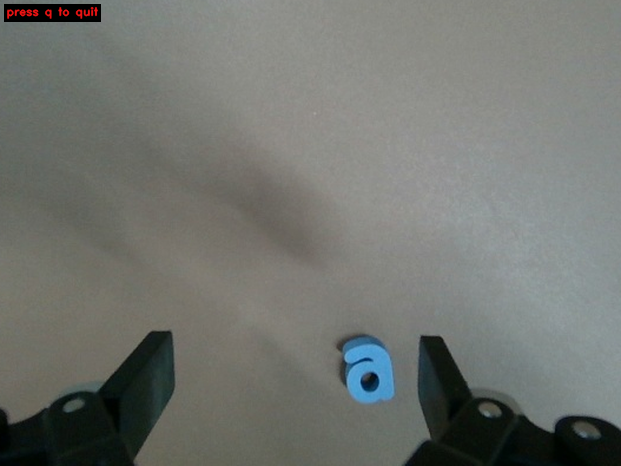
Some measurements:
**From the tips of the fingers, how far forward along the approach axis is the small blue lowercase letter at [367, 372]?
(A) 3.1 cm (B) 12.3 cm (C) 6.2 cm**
(C)

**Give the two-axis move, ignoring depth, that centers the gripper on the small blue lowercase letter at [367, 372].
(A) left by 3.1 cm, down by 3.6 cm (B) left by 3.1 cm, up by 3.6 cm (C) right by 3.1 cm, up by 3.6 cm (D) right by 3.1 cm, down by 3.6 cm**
(D)

